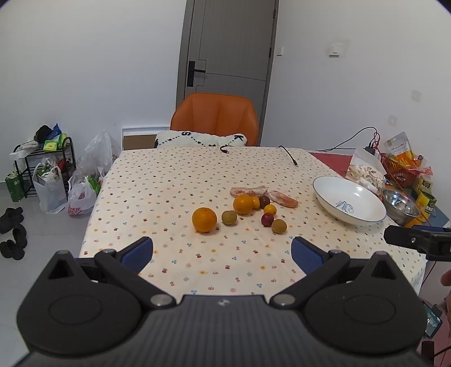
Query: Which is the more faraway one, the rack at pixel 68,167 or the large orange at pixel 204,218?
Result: That's the rack.
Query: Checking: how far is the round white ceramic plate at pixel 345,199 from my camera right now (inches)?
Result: It's roughly 19.2 inches from the lens.
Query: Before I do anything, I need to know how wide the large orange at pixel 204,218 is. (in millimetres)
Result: 40 millimetres
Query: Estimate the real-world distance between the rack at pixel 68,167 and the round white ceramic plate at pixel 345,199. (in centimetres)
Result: Around 202.6 centimetres, point to point.
